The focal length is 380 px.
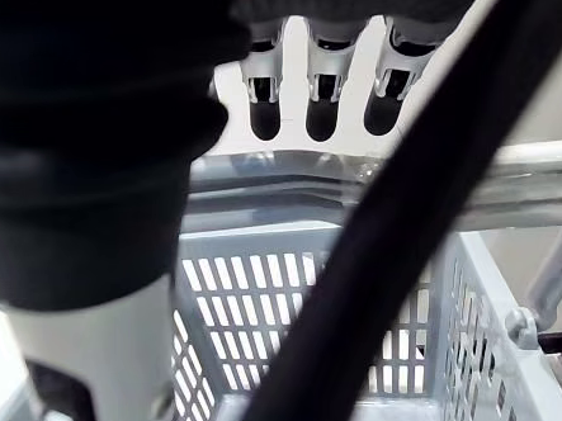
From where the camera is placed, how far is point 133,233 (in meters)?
0.061

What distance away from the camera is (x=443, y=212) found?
5.8 cm

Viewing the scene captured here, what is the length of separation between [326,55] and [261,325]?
0.301m

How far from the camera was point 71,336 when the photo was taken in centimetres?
6.6

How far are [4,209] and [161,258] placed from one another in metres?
0.025

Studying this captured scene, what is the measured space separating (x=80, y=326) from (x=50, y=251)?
0.63 inches

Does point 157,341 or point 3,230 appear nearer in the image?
point 3,230

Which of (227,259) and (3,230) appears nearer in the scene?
(3,230)

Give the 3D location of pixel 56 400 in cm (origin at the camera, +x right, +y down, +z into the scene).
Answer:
(-4.3, 3.6, 7.2)

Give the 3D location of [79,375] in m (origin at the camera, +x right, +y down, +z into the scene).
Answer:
(-0.037, 0.030, 0.070)

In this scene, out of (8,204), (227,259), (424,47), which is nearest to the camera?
(8,204)

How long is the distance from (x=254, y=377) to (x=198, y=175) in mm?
336

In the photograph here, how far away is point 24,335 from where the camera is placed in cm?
6.7

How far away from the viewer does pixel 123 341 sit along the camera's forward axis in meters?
0.071

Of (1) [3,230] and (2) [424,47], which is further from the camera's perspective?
(2) [424,47]

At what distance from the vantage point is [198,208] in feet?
0.470

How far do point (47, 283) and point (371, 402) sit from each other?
0.420 meters

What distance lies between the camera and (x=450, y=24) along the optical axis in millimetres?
94

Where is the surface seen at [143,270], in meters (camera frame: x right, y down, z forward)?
(-0.024, 0.011, 0.066)

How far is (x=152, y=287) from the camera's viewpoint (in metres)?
0.070

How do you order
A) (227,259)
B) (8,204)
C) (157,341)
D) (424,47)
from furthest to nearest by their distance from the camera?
(227,259), (424,47), (157,341), (8,204)

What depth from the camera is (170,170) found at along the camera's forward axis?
59 millimetres

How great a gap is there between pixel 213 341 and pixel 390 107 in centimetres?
32.2
